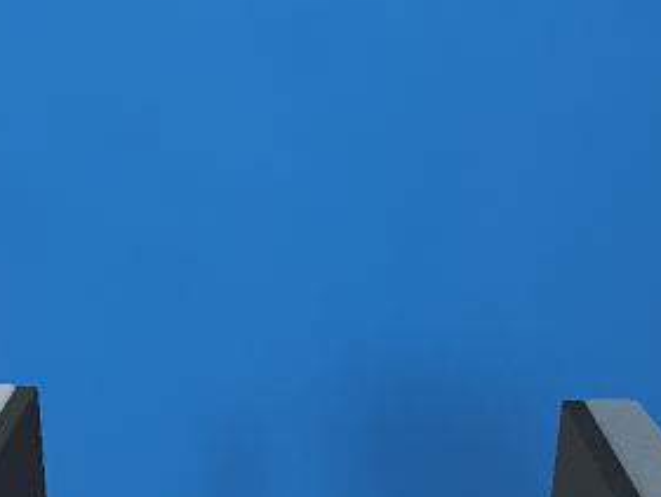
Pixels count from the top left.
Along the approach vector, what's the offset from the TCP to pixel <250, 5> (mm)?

230 mm

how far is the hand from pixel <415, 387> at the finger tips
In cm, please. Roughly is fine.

26 cm

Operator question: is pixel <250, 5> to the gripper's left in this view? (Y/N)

Y

